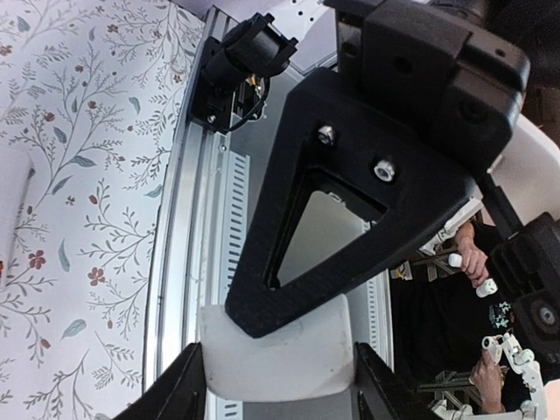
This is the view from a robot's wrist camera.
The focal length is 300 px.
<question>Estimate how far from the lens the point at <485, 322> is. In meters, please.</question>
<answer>About 0.698 m</answer>
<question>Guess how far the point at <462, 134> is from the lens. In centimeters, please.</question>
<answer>About 6.5 cm</answer>
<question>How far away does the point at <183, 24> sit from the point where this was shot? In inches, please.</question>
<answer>About 17.3 in</answer>
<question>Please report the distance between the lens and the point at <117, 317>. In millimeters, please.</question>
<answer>About 255 mm</answer>
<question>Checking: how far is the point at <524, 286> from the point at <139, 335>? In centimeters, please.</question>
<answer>About 31.3 cm</answer>
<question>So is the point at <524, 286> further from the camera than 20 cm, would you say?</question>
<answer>No</answer>
